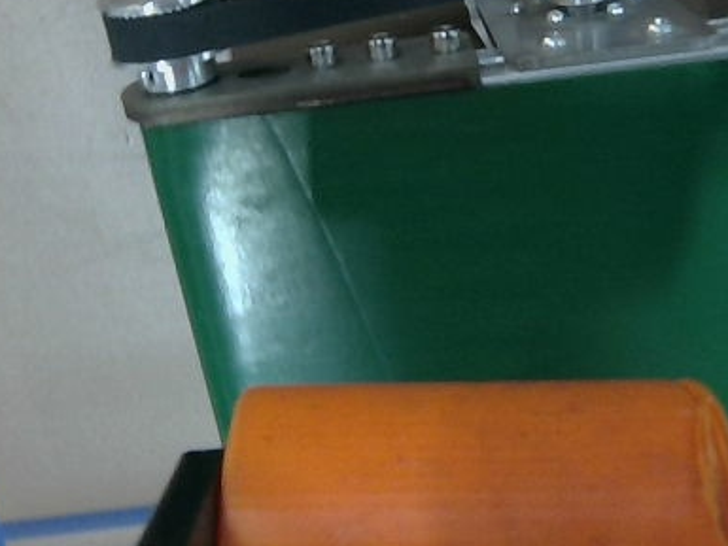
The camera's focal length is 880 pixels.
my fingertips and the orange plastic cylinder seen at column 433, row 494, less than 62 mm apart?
Yep
